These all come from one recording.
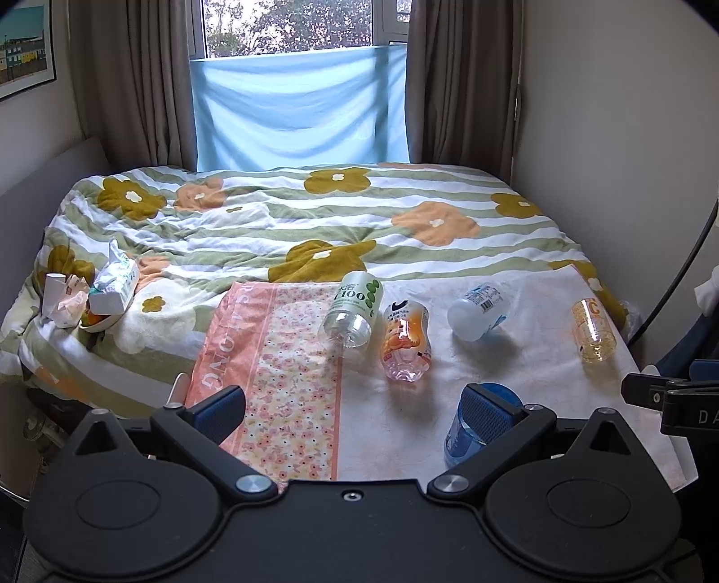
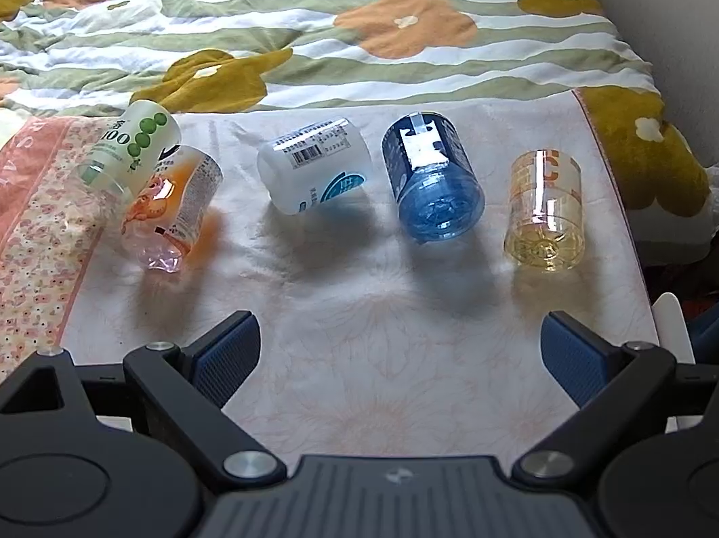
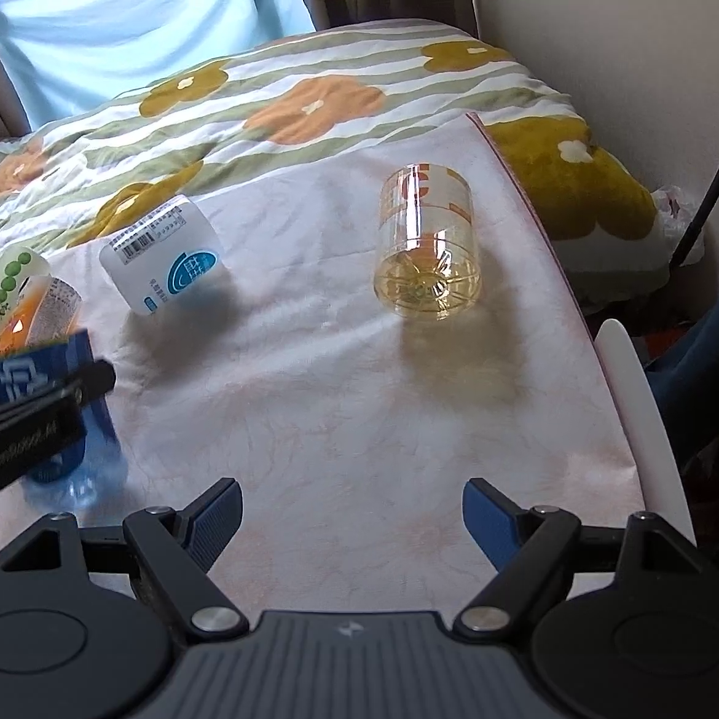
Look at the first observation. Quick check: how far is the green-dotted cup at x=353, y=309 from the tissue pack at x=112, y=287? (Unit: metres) The green-dotted cup at x=353, y=309 and the tissue pack at x=112, y=287 sit about 0.646 m from each other.
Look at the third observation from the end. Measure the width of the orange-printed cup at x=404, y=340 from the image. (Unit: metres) A gripper closing on the orange-printed cup at x=404, y=340 needs an opening of about 0.054 m.
